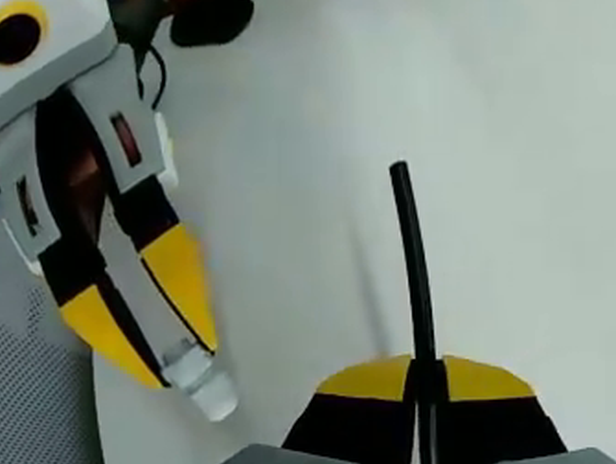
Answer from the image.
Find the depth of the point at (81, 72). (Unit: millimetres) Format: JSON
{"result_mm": 139}
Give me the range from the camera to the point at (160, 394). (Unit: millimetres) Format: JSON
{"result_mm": 198}
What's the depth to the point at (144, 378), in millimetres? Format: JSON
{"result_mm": 135}
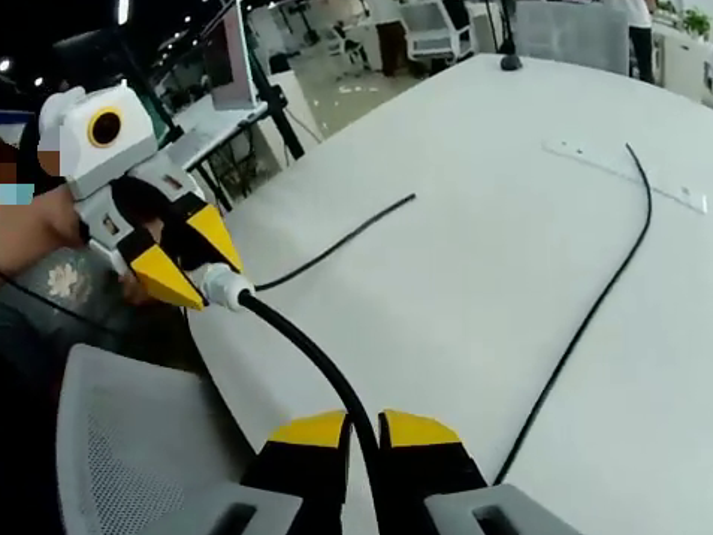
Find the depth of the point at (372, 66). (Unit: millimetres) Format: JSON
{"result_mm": 3720}
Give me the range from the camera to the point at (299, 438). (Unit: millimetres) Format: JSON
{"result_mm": 80}
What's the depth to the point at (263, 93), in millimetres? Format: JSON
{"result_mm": 636}
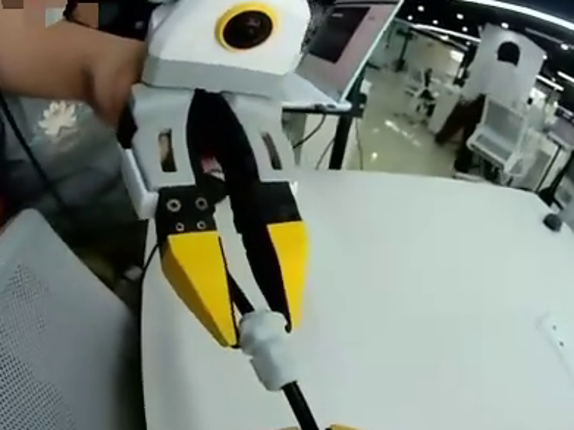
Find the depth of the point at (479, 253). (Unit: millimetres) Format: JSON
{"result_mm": 496}
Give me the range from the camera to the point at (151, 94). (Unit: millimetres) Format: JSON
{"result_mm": 140}
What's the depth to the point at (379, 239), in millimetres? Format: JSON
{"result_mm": 478}
